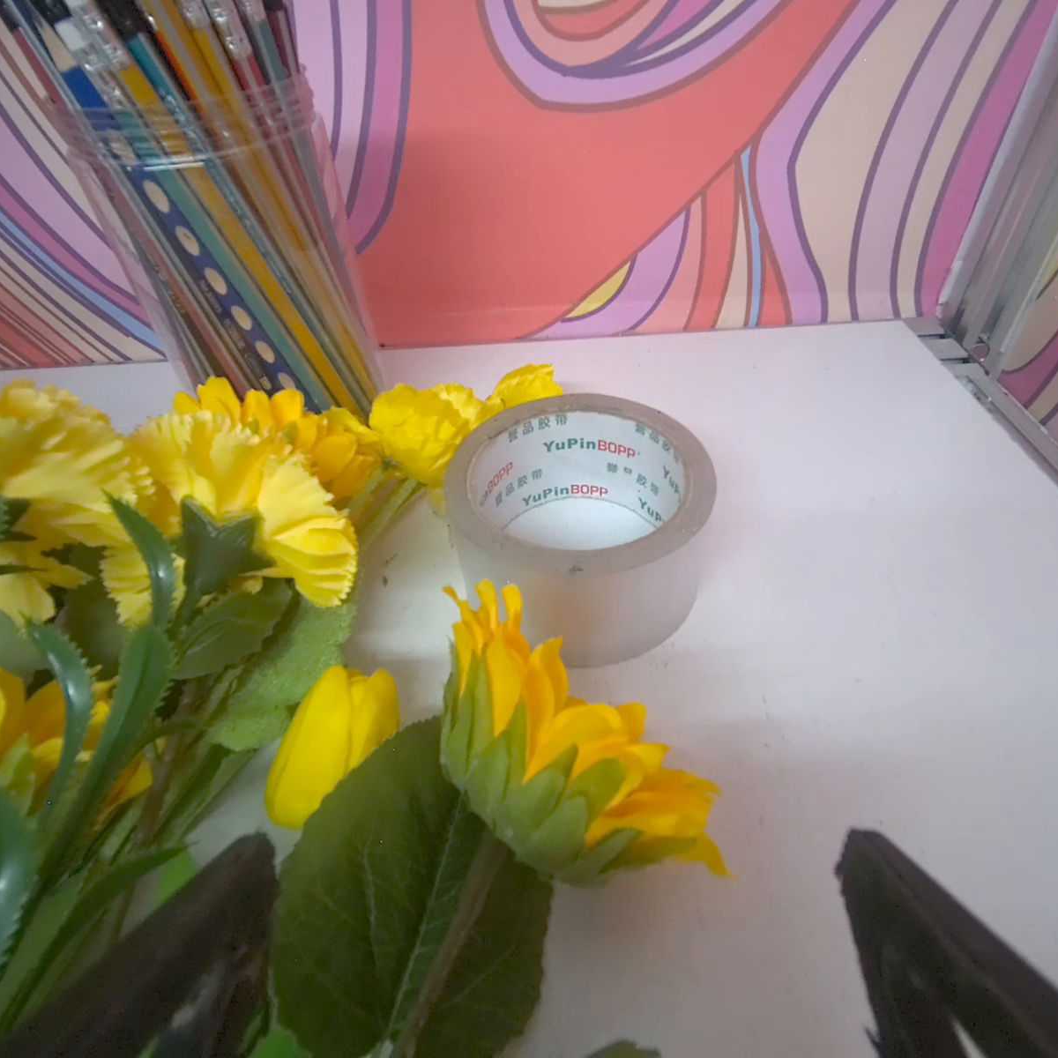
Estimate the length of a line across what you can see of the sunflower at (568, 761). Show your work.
True span ≈ 4.1 cm
Edge pixels: (494, 836), (627, 703)
Span in pixels = √((627 − 494)² + (836 − 703)²) = 188 px
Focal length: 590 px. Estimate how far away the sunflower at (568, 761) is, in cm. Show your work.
Distance = focal length × true span / span in pixels = 590 × 4.1 / 188 = 12.9 cm
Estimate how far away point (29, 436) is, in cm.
13.8
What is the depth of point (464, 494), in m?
0.21
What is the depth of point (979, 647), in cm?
21.6
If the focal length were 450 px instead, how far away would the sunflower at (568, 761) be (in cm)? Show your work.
Distance = focal length × true span / span in pixels = 450 × 4.1 / 188 = 9.8 cm
